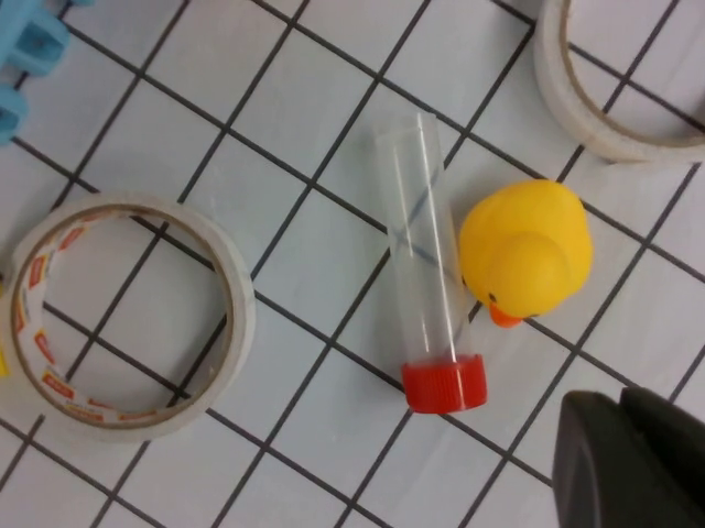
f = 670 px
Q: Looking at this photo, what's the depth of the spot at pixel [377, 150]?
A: about 25 centimeters
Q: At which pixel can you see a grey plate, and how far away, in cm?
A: not in view
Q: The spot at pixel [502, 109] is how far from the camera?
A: about 26 centimeters
